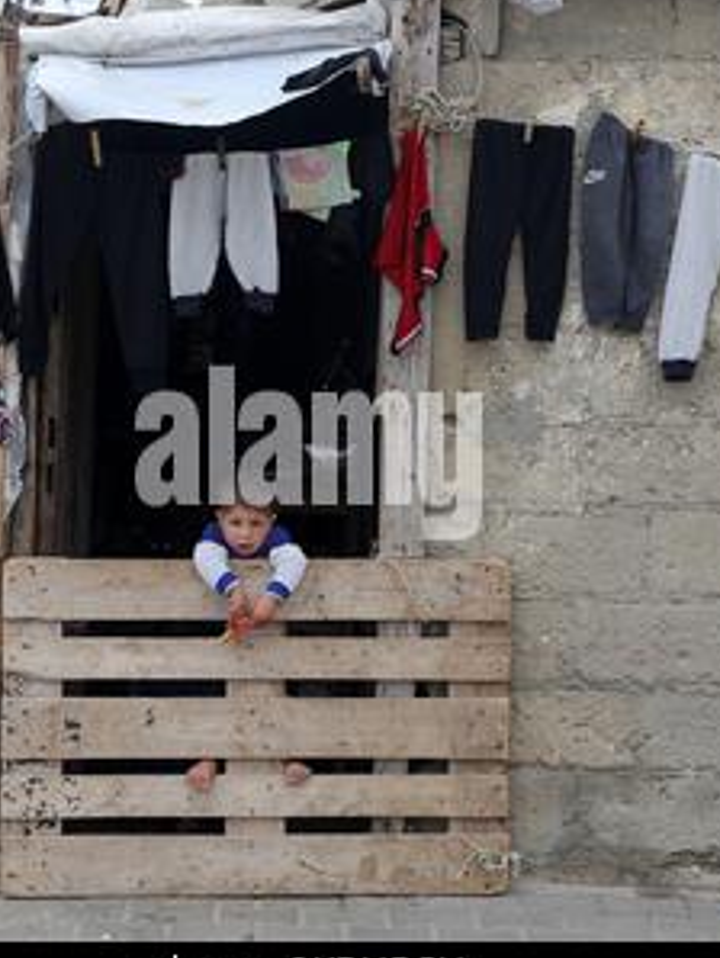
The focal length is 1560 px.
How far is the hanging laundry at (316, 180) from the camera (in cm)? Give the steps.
Edges: (281, 204), (358, 191)
True size: about 27.6 cm
Apparent size = sqrt((358 - 281)^2 + (204 - 191)^2) = 78 px
Depth = focal length * true size / apparent size = 1560 * 27.6 / 78 = 552.0 cm
